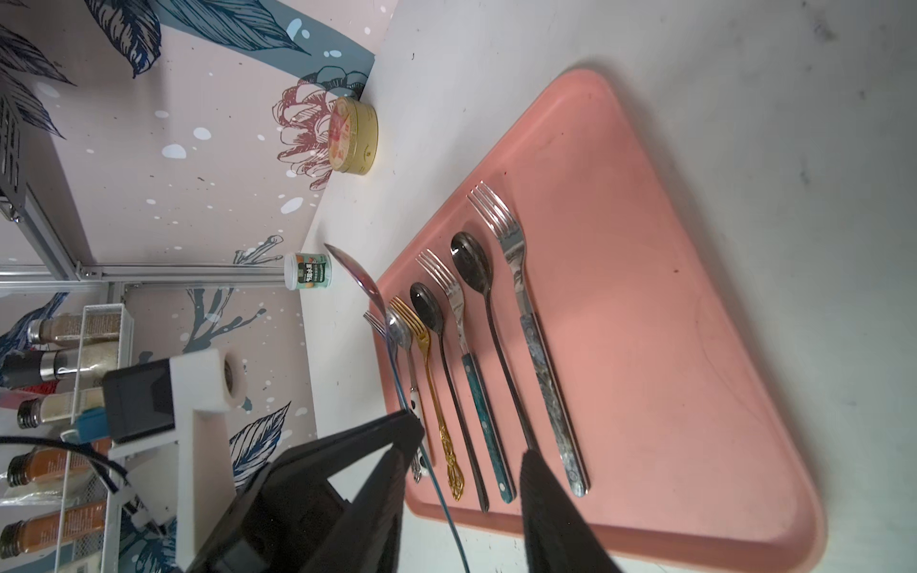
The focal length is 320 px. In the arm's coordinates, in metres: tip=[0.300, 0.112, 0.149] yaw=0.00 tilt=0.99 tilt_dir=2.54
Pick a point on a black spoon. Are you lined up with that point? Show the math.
Black spoon: pixel (469, 257)
Going straight down, the gripper lands at: (653, 386)
Gap right in the picture ≈ -0.134 m
Gap up in the picture ≈ 0.078 m
Picture right, in the arm's axes = (cos(yaw), sin(yaw)) = (cos(0.00), sin(0.00)) = (1.000, 0.000)
Picture up, in the arm's axes = (-sin(yaw), cos(yaw)) = (0.000, 1.000)
Move = gap right × picture right + gap up × picture up = -0.134 × (1.000, 0.000) + 0.078 × (0.000, 1.000) = (-0.134, 0.078) m
Goal = tip + move = (0.300, 0.112) + (-0.134, 0.078) = (0.166, 0.190) m
Distance to move = √((-0.134)² + 0.078²) = 0.155 m
Lined up (within 0.02 m)? 0.155 ≥ 0.02, so no
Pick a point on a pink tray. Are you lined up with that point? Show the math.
Pink tray: pixel (702, 496)
Going straight down, the gripper lands at: (653, 386)
Gap right in the picture ≈ 0.022 m
Gap up in the picture ≈ -0.048 m
Picture right, in the arm's axes = (cos(yaw), sin(yaw)) = (cos(0.00), sin(0.00)) = (1.000, 0.000)
Picture up, in the arm's axes = (-sin(yaw), cos(yaw)) = (0.000, 1.000)
Move = gap right × picture right + gap up × picture up = 0.022 × (1.000, 0.000) + (-0.048) × (0.000, 1.000) = (0.022, -0.048) m
Goal = tip + move = (0.300, 0.112) + (0.022, -0.048) = (0.322, 0.064) m
Distance to move = √(0.022² + (-0.048)²) = 0.053 m
Lined up (within 0.02 m)? 0.053 ≥ 0.02, so no
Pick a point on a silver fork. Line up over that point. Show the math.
Silver fork: pixel (488, 204)
Going straight down, the gripper lands at: (653, 386)
Gap right in the picture ≈ -0.128 m
Gap up in the picture ≈ 0.122 m
Picture right, in the arm's axes = (cos(yaw), sin(yaw)) = (cos(0.00), sin(0.00)) = (1.000, 0.000)
Picture up, in the arm's axes = (-sin(yaw), cos(yaw)) = (0.000, 1.000)
Move = gap right × picture right + gap up × picture up = -0.128 × (1.000, 0.000) + 0.122 × (0.000, 1.000) = (-0.128, 0.122) m
Goal = tip + move = (0.300, 0.112) + (-0.128, 0.122) = (0.172, 0.234) m
Distance to move = √((-0.128)² + 0.122²) = 0.177 m
Lined up before the move (within 0.02 m)? 0.177 ≥ 0.02, so no
